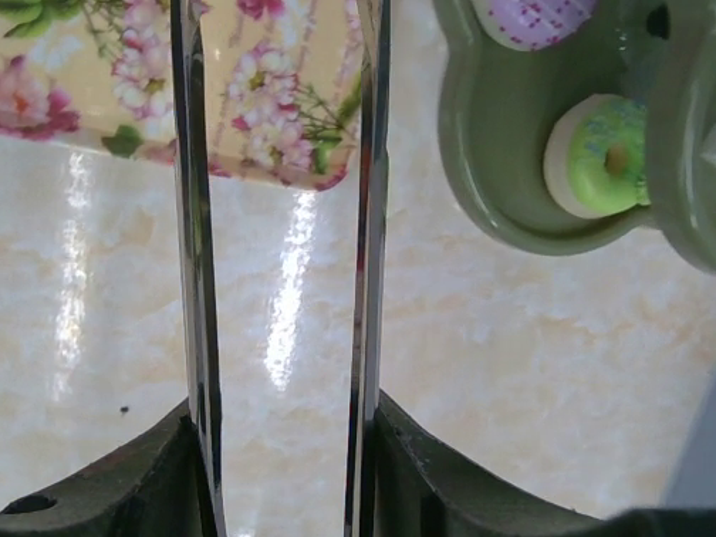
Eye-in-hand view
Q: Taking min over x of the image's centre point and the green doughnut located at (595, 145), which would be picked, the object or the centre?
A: the centre
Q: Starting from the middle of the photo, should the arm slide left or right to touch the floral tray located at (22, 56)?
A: left
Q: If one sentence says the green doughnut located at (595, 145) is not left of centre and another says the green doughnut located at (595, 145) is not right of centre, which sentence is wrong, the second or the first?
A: the second
